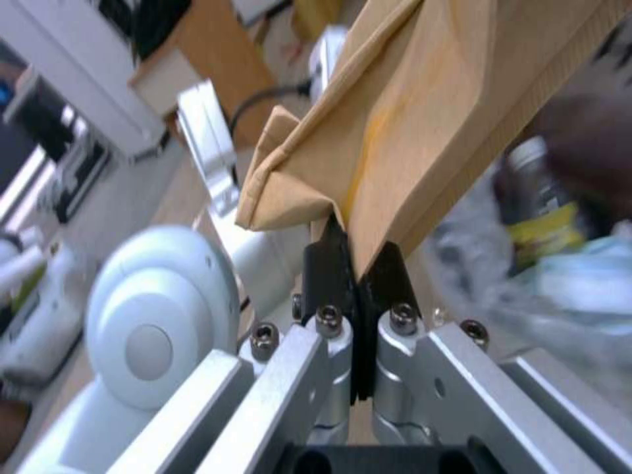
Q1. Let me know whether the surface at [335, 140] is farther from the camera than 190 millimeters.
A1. No

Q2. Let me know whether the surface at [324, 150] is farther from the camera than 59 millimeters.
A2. Yes

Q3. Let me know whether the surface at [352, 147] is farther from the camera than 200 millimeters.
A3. No

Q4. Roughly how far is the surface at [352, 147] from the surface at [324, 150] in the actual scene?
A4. About 13 millimeters

